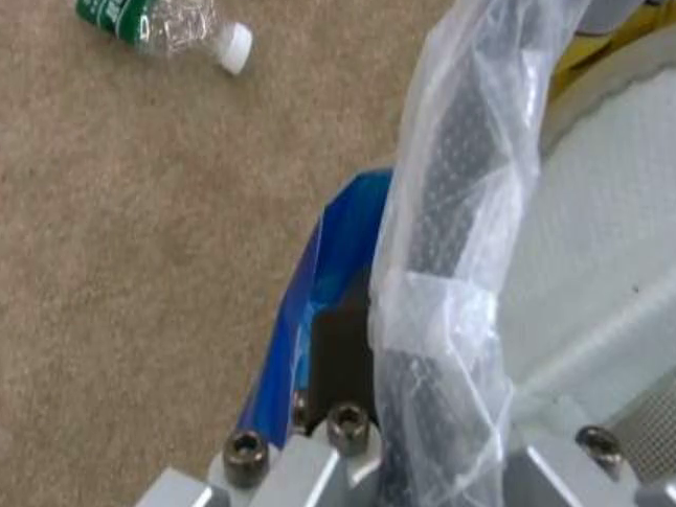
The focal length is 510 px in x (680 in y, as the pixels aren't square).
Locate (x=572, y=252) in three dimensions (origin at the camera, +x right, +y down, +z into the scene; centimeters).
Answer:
(7.6, 0.0, 16.6)

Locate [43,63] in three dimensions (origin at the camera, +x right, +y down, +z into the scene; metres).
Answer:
(-0.240, -0.116, 0.421)

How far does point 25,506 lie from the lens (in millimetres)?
326

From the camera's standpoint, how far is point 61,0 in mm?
442

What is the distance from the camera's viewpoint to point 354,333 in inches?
4.62

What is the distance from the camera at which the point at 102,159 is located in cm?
40.9

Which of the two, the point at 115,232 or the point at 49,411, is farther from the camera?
the point at 115,232

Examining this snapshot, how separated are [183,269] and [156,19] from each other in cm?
15.2

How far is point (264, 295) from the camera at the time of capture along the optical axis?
15.99 inches

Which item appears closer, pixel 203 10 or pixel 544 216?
pixel 544 216

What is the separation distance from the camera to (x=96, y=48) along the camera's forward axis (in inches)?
17.18

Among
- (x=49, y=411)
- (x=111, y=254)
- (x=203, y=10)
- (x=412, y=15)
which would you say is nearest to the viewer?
(x=49, y=411)

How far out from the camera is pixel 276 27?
48.4cm

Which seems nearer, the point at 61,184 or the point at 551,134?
the point at 551,134

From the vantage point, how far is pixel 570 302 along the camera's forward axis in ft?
0.544

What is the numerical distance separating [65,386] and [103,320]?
4.3 centimetres

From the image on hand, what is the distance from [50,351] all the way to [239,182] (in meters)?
0.172

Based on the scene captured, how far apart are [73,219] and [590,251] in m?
0.363

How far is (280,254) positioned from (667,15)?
30.8 cm

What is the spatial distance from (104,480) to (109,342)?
74mm

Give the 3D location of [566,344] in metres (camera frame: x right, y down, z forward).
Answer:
(0.074, 0.022, 0.165)

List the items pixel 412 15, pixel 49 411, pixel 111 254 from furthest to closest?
pixel 412 15 > pixel 111 254 > pixel 49 411

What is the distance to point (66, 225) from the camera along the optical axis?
387 mm
